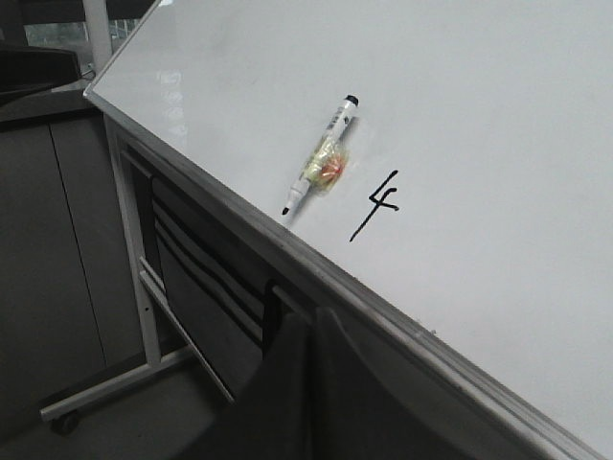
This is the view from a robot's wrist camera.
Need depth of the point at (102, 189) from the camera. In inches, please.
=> 42.4 inches
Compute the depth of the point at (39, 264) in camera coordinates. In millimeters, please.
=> 1063 millimeters
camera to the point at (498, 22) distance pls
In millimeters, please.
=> 412 millimeters
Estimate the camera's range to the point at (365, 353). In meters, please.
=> 0.392 meters
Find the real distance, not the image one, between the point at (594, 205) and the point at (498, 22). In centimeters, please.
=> 19.5 centimeters
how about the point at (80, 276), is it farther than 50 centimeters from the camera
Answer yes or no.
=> Yes
